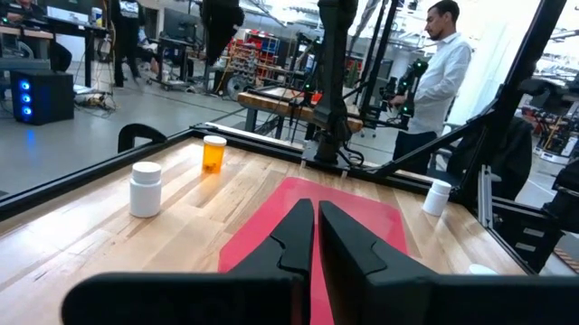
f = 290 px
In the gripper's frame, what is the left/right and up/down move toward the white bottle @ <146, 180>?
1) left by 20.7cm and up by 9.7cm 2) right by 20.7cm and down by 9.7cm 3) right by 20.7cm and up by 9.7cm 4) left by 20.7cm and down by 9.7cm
4) left by 20.7cm and down by 9.7cm

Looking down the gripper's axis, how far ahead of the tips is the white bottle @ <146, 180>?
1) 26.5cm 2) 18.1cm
1) 26.5cm

